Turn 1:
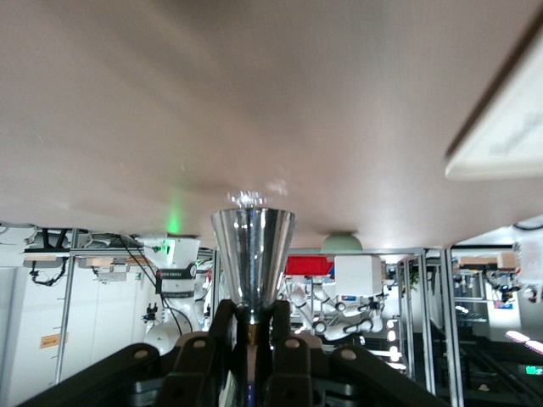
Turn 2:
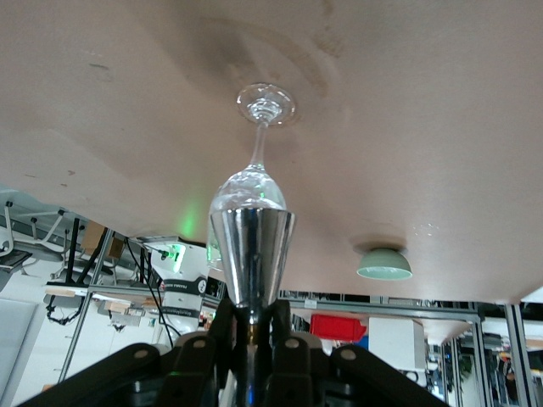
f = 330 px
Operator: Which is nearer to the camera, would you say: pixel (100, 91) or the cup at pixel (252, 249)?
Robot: cup at pixel (252, 249)
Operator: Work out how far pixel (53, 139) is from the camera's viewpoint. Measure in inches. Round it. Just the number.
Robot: 20
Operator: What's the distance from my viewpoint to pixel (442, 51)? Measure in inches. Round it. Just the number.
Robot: 12
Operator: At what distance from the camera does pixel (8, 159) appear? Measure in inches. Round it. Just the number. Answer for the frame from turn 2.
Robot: 23
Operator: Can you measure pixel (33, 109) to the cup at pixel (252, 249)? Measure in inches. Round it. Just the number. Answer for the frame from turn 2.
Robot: 18
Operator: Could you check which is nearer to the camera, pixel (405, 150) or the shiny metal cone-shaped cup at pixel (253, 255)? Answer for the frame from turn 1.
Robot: shiny metal cone-shaped cup at pixel (253, 255)
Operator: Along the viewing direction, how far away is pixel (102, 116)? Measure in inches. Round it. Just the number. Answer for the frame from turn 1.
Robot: 10
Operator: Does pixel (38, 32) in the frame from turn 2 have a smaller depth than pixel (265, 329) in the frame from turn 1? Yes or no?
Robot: no
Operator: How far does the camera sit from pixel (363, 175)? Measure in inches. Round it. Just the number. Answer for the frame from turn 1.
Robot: 16
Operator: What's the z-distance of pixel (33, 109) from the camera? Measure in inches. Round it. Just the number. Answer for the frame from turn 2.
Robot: 18
